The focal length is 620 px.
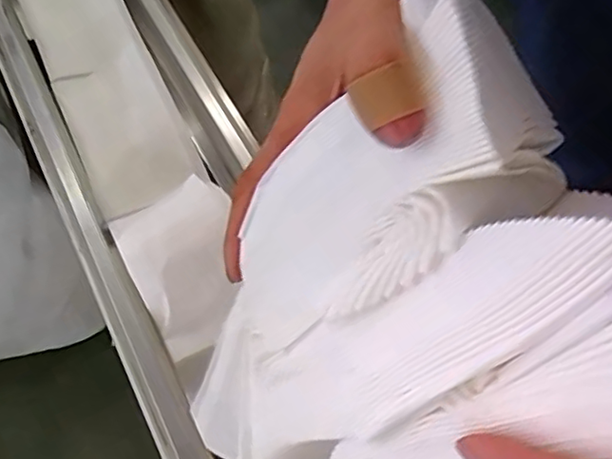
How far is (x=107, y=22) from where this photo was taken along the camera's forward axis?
0.552 meters

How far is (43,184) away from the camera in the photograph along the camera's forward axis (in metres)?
0.964

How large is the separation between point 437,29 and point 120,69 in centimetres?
35.3

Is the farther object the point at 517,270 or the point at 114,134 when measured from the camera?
the point at 114,134

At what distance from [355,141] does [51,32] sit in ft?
1.318

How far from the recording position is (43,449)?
1139 millimetres

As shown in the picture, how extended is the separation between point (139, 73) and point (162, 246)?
6.96 inches

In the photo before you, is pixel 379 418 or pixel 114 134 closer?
pixel 379 418

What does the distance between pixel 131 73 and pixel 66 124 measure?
0.079 meters

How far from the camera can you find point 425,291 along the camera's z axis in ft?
0.805

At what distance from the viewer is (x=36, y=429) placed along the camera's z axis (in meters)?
1.146

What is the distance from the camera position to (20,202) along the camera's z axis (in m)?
0.880

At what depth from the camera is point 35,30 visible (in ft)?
1.724

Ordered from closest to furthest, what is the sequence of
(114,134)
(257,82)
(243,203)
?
(243,203)
(114,134)
(257,82)

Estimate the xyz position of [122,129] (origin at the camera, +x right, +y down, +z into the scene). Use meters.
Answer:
(-0.151, -0.082, 0.489)

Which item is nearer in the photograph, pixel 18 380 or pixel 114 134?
pixel 114 134

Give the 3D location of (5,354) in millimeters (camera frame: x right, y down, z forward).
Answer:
(-523, 220, 1025)

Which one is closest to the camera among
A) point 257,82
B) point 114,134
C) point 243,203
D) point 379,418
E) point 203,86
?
point 379,418

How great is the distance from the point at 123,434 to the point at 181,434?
0.807m

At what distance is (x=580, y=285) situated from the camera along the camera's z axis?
0.212 meters

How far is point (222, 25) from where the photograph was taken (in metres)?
0.936

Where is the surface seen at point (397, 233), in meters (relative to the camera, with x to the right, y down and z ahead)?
(0.034, 0.001, 0.244)

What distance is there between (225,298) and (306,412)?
149mm
